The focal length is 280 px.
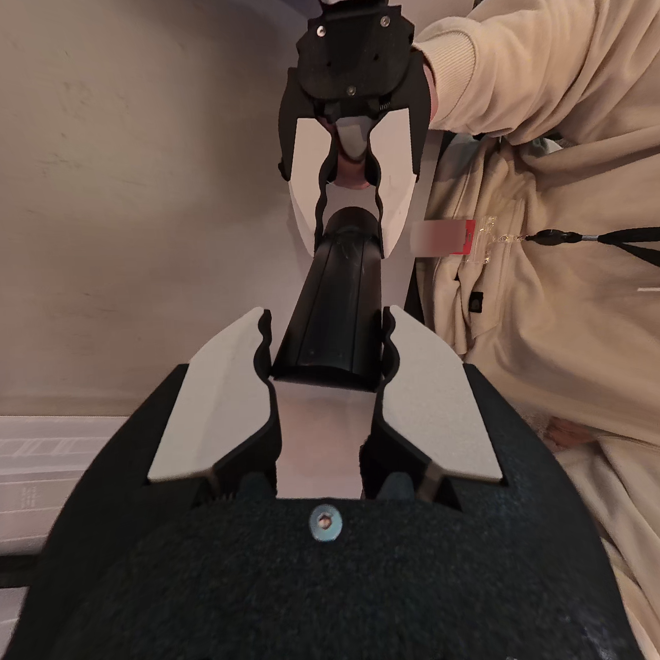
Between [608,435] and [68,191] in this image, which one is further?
[608,435]

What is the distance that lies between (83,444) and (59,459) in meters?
0.027

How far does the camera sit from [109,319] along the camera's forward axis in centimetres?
28.8

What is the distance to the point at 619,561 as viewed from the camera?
0.991 feet

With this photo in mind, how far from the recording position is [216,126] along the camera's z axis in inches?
11.16

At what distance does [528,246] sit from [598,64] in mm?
202

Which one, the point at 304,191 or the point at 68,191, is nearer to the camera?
the point at 304,191

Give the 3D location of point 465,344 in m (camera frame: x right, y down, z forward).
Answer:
(0.242, 0.025, 0.494)

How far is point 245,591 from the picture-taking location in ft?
0.136

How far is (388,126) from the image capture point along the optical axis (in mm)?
181

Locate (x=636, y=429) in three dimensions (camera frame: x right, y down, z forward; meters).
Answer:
(0.355, 0.114, 0.320)

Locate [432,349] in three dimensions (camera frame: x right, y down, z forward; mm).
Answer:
(36, 7, 97)

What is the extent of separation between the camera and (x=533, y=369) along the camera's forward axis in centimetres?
42.1

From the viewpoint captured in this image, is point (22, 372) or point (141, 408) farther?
point (22, 372)

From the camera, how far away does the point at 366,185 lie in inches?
9.99

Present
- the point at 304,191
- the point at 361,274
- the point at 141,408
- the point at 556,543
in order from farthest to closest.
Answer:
the point at 304,191
the point at 361,274
the point at 141,408
the point at 556,543

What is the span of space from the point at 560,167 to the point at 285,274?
424mm

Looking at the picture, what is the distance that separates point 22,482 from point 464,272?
61.4 cm

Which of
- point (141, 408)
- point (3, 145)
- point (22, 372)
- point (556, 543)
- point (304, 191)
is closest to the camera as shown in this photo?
point (556, 543)

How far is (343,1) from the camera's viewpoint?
17.0 cm

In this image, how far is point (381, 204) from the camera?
19.1cm

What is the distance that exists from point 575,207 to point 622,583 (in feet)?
1.466

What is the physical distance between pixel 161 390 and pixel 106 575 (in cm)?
4.4
